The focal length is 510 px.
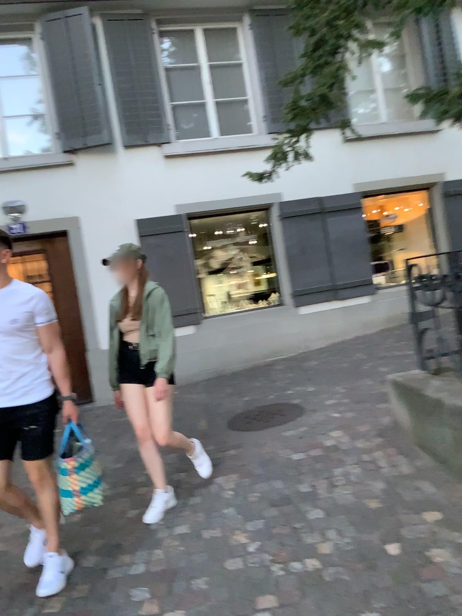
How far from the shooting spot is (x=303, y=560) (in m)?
2.39

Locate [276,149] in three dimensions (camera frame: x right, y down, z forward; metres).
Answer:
(0.23, -0.76, 2.56)

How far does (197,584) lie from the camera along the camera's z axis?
2332 millimetres

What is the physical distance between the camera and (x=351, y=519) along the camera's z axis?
2652mm

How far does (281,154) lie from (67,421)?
171 centimetres

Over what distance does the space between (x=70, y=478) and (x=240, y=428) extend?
2.07 m

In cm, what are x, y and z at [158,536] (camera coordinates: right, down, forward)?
(-39, 129, 282)

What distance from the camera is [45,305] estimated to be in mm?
2623

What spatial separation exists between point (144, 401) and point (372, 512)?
1.41m

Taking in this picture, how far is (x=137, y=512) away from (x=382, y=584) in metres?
1.57

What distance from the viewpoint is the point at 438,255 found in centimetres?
358

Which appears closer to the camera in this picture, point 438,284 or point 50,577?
point 50,577

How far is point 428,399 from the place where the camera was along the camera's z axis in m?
3.22

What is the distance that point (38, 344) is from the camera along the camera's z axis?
2.55 m

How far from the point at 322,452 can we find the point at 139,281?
1714mm

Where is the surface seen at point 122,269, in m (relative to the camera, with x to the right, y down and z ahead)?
(-0.65, -0.19, 3.11)

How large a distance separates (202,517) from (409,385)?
1636 mm

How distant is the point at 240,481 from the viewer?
333cm

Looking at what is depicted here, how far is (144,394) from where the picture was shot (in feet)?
10.1
